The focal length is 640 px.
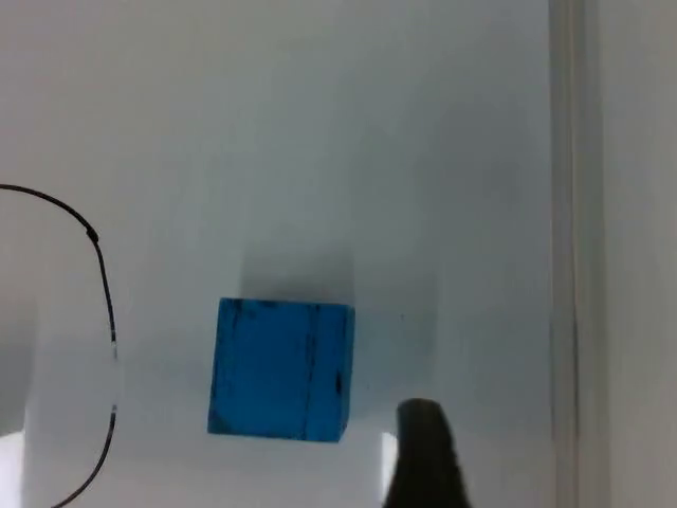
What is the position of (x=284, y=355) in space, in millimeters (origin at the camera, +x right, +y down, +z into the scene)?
(-19, 30, 234)

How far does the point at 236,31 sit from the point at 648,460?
0.867 ft

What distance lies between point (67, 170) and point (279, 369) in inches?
6.06

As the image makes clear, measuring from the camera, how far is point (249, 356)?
0.769 ft

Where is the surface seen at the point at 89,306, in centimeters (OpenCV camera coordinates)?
(-11.3, 1.6, 29.6)

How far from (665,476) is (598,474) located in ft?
0.090

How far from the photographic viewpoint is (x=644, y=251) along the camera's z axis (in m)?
0.281

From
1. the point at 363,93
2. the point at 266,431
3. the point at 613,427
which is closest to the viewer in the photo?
the point at 266,431

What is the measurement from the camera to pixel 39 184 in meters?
0.307

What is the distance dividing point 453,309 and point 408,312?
1.9cm

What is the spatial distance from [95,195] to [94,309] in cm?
5.4

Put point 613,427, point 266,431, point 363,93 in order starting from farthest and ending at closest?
point 363,93 → point 613,427 → point 266,431

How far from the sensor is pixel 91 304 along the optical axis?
0.296 m

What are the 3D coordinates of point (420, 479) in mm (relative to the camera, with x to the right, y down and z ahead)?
(11, 28, 87)

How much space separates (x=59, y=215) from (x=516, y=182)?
210 millimetres

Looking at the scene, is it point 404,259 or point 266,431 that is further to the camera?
point 404,259

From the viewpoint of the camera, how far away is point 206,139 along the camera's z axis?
0.302m

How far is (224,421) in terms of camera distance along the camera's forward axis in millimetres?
232

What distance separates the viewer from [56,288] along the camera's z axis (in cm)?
29.9

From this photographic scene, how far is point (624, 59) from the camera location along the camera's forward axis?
29.4cm

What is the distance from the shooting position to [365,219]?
0.289 metres

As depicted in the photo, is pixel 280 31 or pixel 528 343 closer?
pixel 528 343
